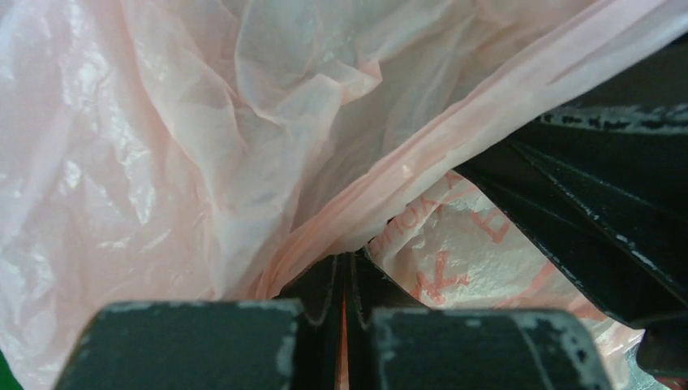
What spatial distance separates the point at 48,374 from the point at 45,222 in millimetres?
69

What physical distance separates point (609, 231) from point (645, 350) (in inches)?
1.28

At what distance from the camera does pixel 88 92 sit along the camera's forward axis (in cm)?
15.0

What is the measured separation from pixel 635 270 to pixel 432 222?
73 millimetres

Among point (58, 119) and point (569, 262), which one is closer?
point (569, 262)

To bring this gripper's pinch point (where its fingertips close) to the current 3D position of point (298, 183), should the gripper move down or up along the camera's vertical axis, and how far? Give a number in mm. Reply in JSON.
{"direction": "up", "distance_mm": 23}

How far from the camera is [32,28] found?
5.82 inches

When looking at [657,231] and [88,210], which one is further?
[88,210]

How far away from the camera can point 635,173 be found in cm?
7.1

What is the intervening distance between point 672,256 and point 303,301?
0.076 meters

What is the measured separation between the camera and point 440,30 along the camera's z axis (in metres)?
0.146

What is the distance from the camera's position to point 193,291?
154 mm

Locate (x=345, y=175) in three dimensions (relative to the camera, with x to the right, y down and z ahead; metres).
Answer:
(-0.002, -0.009, 0.147)

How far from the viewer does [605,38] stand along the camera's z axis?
6.9 cm

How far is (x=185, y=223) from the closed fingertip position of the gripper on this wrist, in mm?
71

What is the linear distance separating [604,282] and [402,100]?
0.096 metres

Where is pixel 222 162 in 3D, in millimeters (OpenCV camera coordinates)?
(-51, -14, 142)

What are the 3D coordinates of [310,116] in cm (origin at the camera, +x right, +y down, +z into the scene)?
(-1.5, -3.0, 13.4)

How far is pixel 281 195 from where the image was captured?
0.429 feet

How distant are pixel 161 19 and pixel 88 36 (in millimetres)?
33

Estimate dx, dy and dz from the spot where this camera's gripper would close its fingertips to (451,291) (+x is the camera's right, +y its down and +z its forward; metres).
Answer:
(0.048, 0.024, 0.008)

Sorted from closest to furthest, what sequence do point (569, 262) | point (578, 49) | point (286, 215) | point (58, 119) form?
point (578, 49) → point (569, 262) → point (286, 215) → point (58, 119)

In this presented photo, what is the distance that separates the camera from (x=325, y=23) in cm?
14.3

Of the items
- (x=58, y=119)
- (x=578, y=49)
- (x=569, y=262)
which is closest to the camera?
(x=578, y=49)

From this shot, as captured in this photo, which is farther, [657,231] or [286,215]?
[286,215]

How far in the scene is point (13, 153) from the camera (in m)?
0.148

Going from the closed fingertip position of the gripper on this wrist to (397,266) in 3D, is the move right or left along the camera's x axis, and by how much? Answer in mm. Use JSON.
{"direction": "right", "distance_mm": 22}
